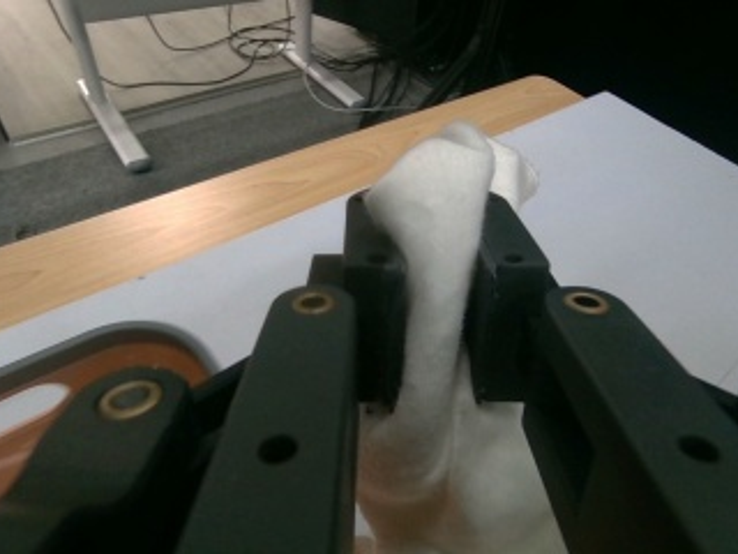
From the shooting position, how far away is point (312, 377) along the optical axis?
0.065 m

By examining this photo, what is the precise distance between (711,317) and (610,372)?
1.306ft

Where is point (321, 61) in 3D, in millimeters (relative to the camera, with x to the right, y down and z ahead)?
(-183, -846, 1967)

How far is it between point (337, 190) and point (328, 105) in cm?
141.8

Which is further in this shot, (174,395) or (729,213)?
(729,213)

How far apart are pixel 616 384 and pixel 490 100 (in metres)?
0.622

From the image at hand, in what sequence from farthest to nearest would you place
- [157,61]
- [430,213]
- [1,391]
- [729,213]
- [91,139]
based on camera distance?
[157,61], [91,139], [729,213], [1,391], [430,213]

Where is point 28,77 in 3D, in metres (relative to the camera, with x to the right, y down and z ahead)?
(-1.100, -0.647, 1.650)

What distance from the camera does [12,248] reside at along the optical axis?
1.254 feet

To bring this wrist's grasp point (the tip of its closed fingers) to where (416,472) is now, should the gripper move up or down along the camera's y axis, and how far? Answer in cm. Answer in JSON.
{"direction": "down", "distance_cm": 4.2}

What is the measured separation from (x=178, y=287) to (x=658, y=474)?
0.339 meters

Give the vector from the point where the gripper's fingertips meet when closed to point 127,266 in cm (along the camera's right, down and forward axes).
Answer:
(-19.0, -0.3, 27.5)

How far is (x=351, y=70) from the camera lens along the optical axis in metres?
1.971

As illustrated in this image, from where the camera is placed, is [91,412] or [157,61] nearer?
[91,412]

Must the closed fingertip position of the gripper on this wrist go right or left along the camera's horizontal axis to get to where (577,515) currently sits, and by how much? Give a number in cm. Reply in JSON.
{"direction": "right", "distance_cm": 2.1}

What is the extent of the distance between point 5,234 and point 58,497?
56.12 inches

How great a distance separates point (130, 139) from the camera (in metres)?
1.437

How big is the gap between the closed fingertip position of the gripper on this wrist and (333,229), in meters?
0.301

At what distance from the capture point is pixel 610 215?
1.498 feet

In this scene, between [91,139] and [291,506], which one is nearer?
[291,506]

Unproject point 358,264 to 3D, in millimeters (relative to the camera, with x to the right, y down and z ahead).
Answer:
(-2, -2, 88)

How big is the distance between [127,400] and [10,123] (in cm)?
178.9

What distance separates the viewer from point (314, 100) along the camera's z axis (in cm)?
178.6

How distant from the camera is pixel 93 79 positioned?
58.70 inches

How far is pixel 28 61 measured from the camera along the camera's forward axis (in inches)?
67.48

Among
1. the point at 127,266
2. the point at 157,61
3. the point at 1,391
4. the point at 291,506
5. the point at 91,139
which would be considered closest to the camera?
the point at 291,506

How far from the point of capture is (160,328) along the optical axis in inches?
12.71
